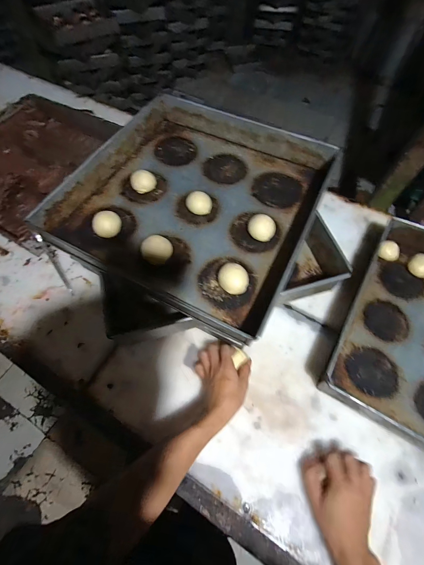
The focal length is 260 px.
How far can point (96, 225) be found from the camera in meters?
0.445

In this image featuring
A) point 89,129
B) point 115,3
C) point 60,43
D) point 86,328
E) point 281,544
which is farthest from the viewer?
point 115,3

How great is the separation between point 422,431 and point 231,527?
346mm

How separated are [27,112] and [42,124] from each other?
0.043 m

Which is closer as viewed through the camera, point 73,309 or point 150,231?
point 150,231

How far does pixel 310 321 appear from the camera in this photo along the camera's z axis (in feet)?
1.796

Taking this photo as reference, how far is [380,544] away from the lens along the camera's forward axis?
38.1 cm

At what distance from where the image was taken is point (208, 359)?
0.472 meters

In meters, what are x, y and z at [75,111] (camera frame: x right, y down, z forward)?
(-0.380, -0.478, 0.728)

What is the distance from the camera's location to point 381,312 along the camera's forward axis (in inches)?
21.76

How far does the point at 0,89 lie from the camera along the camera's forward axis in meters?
0.906

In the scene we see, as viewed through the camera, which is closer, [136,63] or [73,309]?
[73,309]

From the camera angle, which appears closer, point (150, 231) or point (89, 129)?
point (150, 231)

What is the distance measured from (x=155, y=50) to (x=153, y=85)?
21.9 cm

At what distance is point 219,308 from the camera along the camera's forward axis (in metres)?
0.410

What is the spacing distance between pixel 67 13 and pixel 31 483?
2.727 metres

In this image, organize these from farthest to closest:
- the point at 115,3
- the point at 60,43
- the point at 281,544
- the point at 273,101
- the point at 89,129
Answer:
the point at 273,101 → the point at 115,3 → the point at 60,43 → the point at 89,129 → the point at 281,544

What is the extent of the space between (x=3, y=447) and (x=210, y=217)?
1444 millimetres

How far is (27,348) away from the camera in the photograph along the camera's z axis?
1.701 feet

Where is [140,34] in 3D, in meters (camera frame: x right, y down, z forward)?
(-0.513, -1.778, 1.878)

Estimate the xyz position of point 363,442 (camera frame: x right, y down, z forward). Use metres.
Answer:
(0.256, 0.270, 0.445)

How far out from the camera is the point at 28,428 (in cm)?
120.3

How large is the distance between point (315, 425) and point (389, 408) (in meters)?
0.130
